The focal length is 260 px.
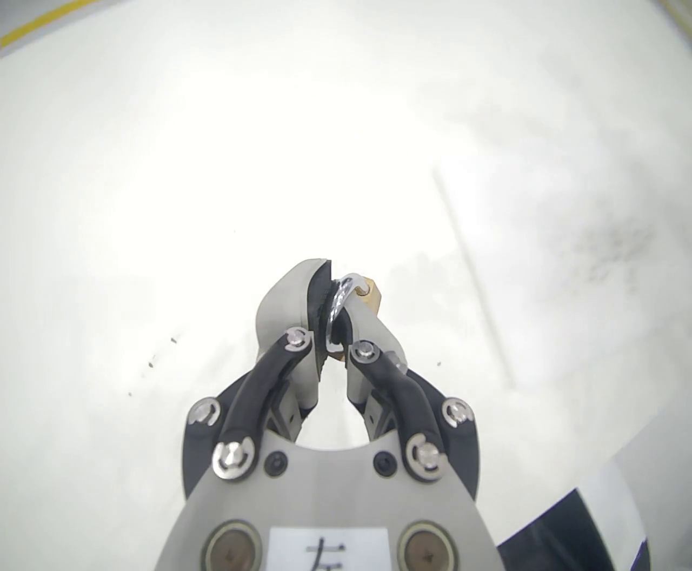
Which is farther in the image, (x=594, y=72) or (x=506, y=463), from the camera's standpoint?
(x=594, y=72)

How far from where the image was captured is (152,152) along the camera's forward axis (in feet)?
0.665

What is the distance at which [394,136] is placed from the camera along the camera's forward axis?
0.221 metres

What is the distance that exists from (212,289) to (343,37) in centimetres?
26.0

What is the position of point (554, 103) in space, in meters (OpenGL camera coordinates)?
(0.221, 0.185, -0.240)

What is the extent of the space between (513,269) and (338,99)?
210 mm

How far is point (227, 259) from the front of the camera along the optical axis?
0.648ft

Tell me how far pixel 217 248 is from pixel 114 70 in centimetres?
19.6

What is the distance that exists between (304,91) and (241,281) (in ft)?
0.574

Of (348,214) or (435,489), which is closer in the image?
(435,489)

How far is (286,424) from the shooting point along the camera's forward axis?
0.255ft

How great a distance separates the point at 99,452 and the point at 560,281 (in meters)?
0.392

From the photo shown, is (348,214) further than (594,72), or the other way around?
(594,72)

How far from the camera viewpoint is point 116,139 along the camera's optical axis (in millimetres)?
201

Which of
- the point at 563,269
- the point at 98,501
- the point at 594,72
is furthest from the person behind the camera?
the point at 594,72

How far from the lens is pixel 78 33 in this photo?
0.212 m

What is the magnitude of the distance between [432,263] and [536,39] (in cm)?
28.9

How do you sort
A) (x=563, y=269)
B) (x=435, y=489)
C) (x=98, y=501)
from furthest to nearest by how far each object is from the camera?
1. (x=563, y=269)
2. (x=98, y=501)
3. (x=435, y=489)

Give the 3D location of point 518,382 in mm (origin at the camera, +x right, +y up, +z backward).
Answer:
(149, -79, -204)

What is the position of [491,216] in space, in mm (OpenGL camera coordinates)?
(135, 60, -218)

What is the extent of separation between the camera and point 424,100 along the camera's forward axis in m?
0.228

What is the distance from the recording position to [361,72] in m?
0.227

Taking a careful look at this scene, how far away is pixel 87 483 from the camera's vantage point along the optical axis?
6.69 inches
